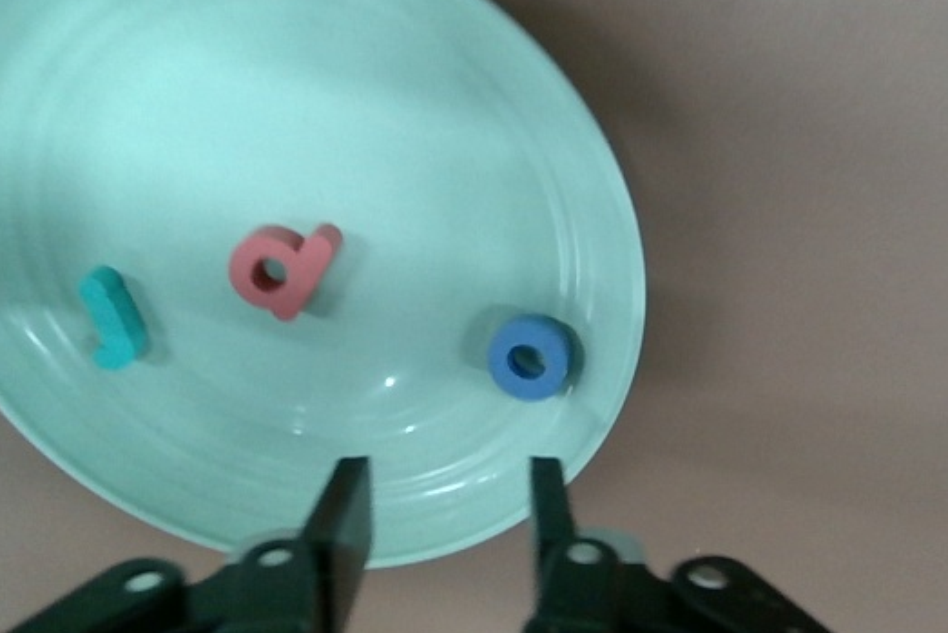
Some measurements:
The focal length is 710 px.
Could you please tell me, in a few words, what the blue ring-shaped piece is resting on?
On the light green plate
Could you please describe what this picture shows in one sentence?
A robot gripper's two black fingers are positioned near a light green plate that holds a teal piece, a red letter-shaped piece and a blue ring-shaped piece, on a brownish surface.
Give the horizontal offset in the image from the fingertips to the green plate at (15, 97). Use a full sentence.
The sideways correction needed to align the end effector with the green plate at (15, 97) is 11.4 cm left.
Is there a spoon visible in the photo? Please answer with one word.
No
